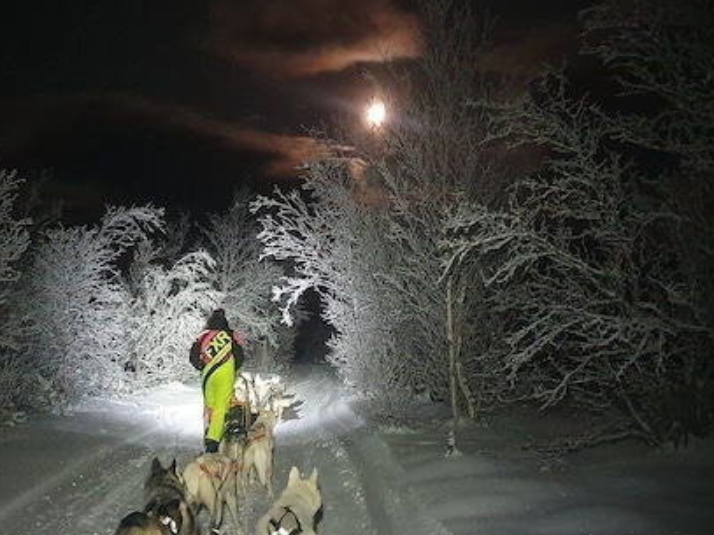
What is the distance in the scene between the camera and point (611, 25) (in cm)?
917

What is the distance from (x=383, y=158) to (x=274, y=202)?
3.38m

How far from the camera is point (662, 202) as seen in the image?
9.27 meters

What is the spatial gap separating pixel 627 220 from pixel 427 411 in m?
7.81

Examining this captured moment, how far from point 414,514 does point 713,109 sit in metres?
5.21

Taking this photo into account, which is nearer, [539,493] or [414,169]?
[539,493]

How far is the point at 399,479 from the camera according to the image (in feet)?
33.3

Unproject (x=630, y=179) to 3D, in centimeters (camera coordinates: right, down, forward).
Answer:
(313, -98, 970)

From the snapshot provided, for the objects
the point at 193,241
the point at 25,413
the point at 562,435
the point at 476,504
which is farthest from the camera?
the point at 193,241

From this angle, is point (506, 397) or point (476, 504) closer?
point (476, 504)

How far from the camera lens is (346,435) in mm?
14877

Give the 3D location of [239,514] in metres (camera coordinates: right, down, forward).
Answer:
(-1.30, 2.74, 8.77)

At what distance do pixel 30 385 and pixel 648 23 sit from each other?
13615 mm

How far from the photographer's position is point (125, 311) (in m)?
21.1

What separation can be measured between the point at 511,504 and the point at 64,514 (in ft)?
16.1

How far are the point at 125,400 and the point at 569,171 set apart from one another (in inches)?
581

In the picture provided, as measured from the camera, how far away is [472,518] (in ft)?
25.8

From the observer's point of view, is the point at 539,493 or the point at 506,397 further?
the point at 506,397

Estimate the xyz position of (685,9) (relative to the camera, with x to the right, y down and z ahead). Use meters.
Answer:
(3.38, -2.63, 8.96)

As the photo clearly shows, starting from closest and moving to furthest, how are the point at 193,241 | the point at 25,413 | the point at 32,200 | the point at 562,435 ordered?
the point at 562,435 → the point at 25,413 → the point at 32,200 → the point at 193,241

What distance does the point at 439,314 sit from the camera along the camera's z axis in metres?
13.9

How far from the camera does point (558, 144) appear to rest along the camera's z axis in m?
9.67

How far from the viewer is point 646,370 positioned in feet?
33.4
